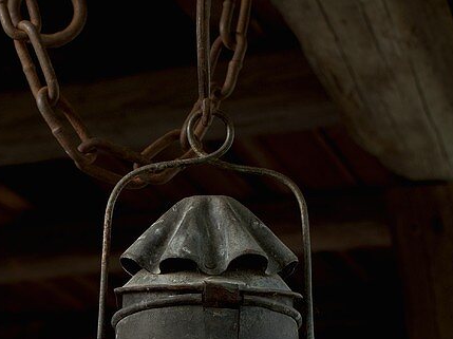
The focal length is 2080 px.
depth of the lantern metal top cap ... 126 cm
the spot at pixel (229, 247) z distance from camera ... 125 cm
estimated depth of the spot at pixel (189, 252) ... 126 cm
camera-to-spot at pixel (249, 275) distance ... 126 cm
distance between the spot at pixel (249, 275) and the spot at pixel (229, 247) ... 2 cm
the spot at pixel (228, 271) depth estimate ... 126 cm
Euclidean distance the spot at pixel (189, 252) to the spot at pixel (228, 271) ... 3 cm
